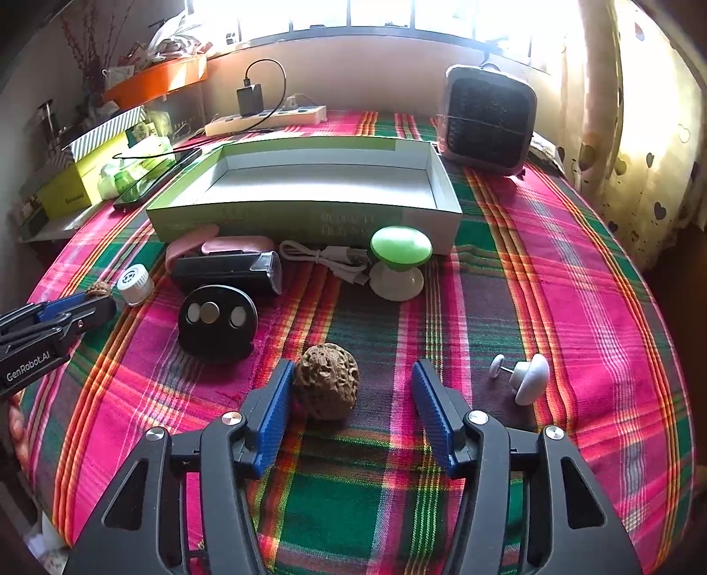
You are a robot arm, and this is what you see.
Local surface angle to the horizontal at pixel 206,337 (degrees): 37
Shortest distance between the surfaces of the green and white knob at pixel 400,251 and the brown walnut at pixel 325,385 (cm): 5
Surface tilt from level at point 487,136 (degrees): 86
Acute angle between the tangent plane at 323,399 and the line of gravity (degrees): 36
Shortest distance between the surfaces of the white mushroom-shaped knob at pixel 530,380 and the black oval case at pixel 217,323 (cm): 12
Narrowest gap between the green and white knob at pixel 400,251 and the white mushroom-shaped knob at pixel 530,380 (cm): 6
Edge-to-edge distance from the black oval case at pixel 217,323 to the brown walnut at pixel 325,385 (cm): 3
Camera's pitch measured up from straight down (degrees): 42
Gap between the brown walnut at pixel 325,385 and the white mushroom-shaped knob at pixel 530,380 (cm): 7
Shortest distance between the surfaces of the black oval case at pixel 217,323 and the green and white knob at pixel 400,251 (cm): 7
